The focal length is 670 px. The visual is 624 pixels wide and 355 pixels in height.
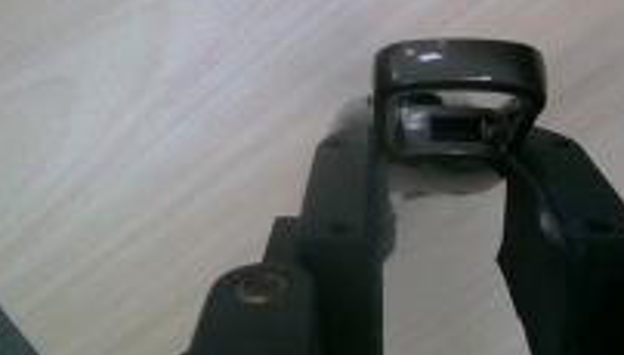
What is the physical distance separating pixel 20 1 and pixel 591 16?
7.80 inches

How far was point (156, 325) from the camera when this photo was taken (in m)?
0.254

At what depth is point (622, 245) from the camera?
0.242 feet

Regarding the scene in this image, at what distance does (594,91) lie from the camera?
0.753ft

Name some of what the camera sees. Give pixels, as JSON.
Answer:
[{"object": "dark car key fob", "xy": [458, 100]}]

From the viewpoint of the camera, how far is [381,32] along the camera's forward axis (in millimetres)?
231

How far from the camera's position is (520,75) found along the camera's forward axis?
3.37 inches

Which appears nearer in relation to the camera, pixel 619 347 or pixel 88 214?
pixel 619 347

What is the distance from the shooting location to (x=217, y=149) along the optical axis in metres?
0.241

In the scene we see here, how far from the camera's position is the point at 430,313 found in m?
0.247

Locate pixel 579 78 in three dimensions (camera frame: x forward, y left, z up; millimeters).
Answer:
(229, -95, 35)

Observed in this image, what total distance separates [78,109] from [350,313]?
18.9cm

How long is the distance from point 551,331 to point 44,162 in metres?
0.207

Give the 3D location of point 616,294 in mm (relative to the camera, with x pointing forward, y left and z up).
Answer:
(76, -35, -14)

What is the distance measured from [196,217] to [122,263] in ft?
0.104

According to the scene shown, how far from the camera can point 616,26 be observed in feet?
0.739

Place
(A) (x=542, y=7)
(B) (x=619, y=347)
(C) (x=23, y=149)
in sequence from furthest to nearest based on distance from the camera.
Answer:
(C) (x=23, y=149) → (A) (x=542, y=7) → (B) (x=619, y=347)
